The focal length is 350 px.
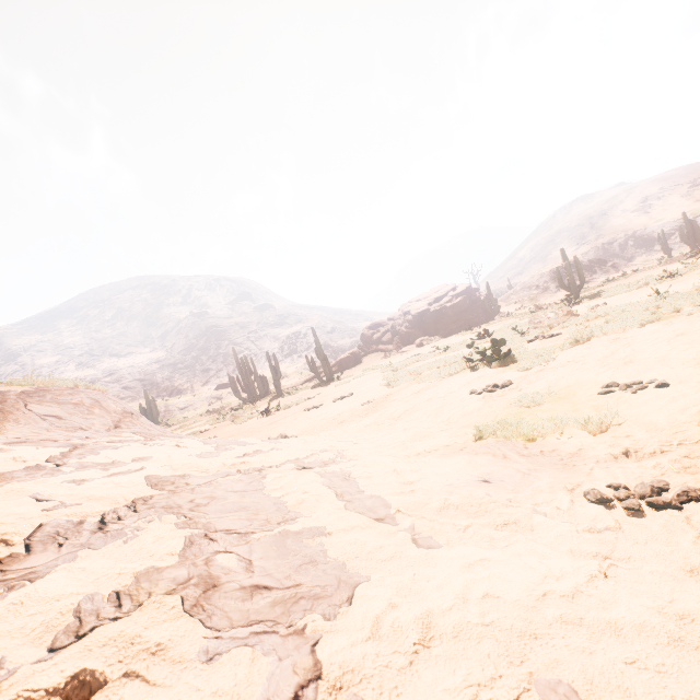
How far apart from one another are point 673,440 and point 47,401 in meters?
6.13

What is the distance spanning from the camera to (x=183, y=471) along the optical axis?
220 cm

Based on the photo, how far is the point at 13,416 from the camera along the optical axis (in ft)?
12.0

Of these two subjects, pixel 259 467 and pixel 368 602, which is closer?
pixel 368 602

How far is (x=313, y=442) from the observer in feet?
14.4

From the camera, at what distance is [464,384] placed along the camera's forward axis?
7055 mm

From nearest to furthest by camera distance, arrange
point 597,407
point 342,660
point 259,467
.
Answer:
point 342,660, point 259,467, point 597,407

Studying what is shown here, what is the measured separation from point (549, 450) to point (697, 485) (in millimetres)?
984

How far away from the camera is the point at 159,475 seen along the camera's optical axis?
2.12 metres

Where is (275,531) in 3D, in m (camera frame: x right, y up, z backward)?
(-0.31, -0.75, -1.45)

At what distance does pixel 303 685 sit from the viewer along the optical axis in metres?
0.72

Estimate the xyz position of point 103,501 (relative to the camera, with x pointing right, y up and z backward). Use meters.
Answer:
(-1.17, -0.72, -1.65)

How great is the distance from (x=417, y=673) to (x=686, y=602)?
2.89 feet

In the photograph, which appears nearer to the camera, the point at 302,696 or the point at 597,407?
the point at 302,696

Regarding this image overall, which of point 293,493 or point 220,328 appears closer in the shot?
point 293,493

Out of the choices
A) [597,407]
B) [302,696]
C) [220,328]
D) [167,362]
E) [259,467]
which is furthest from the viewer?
[220,328]

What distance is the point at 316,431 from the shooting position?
23.7ft

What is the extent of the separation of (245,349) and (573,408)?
222 feet

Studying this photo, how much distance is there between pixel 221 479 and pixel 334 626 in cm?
145

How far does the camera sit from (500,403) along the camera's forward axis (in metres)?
4.86

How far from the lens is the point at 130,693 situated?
68 cm

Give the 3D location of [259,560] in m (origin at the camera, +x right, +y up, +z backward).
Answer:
(-0.31, -0.73, -1.22)

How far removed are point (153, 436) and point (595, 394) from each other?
535cm
